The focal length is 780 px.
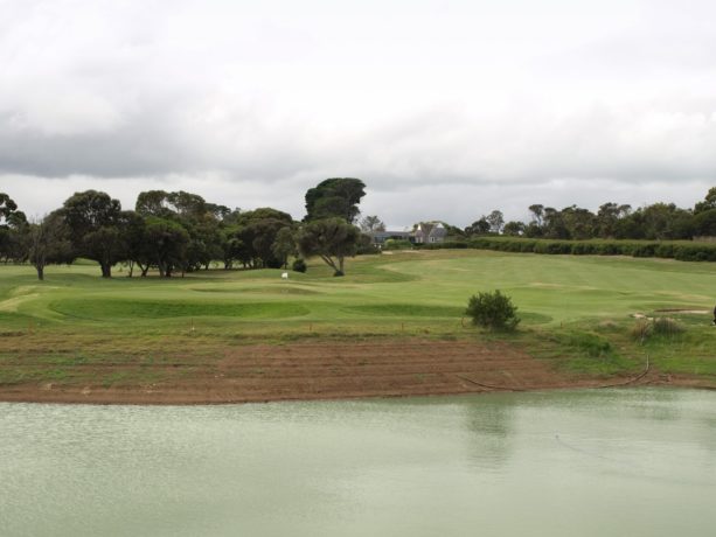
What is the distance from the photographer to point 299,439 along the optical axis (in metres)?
23.4

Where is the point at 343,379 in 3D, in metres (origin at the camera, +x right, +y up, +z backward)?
(-0.55, -4.40, -30.88)

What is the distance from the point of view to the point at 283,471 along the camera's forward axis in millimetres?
20359

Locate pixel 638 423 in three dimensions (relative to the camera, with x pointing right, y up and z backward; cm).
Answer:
(947, -523, -2645)

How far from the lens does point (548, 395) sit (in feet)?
103

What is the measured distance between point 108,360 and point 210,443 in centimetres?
962

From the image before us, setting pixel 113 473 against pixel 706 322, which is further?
pixel 706 322

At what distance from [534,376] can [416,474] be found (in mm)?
14318

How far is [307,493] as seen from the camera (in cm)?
1881

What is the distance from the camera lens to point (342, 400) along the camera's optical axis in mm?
29266

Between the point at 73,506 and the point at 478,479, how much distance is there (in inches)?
384

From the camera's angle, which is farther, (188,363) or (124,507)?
(188,363)

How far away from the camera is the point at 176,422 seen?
83.0 feet

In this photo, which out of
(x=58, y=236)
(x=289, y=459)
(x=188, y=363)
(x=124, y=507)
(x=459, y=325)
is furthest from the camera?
(x=58, y=236)

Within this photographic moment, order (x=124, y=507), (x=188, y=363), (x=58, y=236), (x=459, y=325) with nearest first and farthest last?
(x=124, y=507), (x=188, y=363), (x=459, y=325), (x=58, y=236)

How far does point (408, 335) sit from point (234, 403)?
9.93 meters

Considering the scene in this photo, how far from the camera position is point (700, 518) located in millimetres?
17484

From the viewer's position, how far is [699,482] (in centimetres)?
2005

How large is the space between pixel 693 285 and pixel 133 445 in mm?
62998

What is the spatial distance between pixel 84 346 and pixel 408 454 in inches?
625

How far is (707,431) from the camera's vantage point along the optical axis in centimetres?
2570

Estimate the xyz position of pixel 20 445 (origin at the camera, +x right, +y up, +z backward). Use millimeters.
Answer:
(-9522, -4992, -22094)

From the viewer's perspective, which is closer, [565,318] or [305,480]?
[305,480]
